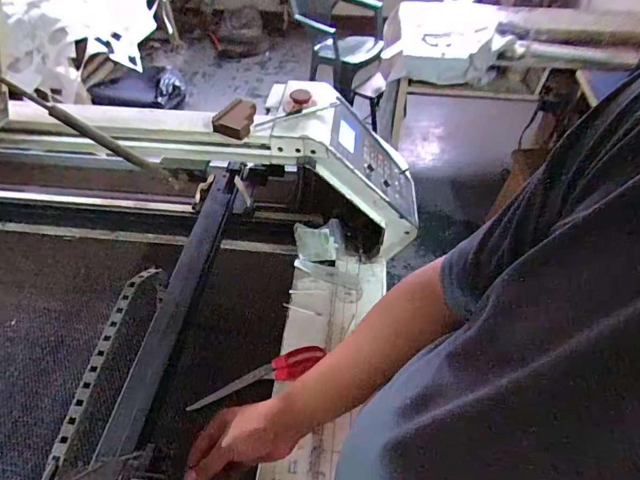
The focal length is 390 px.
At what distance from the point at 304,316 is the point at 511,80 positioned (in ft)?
5.775

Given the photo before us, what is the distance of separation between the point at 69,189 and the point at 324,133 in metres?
0.711

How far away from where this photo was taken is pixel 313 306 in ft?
2.518

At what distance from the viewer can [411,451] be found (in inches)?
11.63

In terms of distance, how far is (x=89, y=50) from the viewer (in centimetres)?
191.1

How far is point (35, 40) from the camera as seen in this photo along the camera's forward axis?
1.874 meters

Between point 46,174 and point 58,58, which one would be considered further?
point 58,58

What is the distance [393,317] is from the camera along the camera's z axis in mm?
506

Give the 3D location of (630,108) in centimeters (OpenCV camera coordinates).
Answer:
(19.6, -8.3, 24.9)

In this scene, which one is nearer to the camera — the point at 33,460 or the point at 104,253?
the point at 33,460

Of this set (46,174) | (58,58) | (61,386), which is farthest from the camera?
(58,58)

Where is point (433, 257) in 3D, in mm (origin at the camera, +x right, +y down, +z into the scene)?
(570, 90, 1980)

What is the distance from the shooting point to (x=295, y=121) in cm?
66.6

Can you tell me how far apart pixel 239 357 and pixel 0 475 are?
0.378 meters

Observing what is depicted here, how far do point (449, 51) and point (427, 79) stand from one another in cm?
20.7

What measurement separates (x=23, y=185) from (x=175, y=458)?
2.521 feet

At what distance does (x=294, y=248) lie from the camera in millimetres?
866

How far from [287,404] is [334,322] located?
0.877ft

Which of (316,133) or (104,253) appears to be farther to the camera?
(104,253)

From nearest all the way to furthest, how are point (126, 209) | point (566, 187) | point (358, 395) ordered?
1. point (566, 187)
2. point (358, 395)
3. point (126, 209)

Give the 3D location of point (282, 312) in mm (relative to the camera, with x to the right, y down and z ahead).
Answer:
(-74, 142, 769)

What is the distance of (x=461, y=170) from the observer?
8.502ft

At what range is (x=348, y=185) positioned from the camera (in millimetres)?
696
